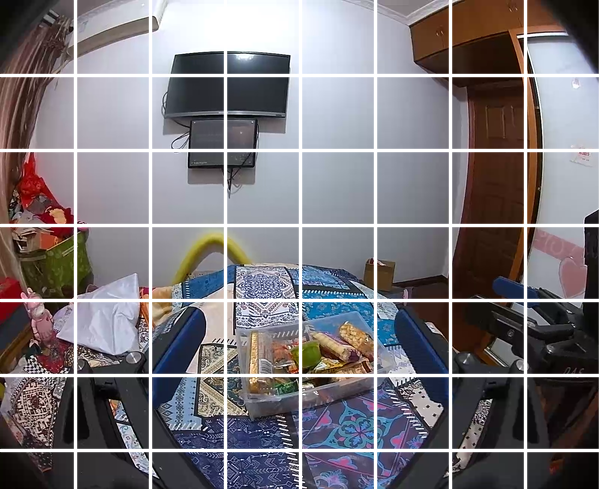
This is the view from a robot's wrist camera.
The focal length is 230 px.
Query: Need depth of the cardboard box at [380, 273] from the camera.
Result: It's about 144.9 cm away.
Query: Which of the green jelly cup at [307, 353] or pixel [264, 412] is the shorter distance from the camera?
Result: Pixel [264, 412] is closer to the camera.
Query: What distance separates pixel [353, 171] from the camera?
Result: Approximately 150.7 cm.
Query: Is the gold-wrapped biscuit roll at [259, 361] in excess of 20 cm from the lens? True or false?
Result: true
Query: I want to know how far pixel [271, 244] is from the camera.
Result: 151.1 cm.
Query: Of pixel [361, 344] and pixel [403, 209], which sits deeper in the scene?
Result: That would be pixel [403, 209].
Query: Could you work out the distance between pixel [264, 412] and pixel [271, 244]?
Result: approx 125.5 cm
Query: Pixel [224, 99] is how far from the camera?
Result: Close to 108.4 cm.
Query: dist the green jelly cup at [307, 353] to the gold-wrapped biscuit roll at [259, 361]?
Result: About 8.7 cm, straight-line.
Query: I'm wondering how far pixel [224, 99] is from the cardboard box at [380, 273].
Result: About 143.8 cm, straight-line.
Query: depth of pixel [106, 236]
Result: About 116.1 cm from the camera.
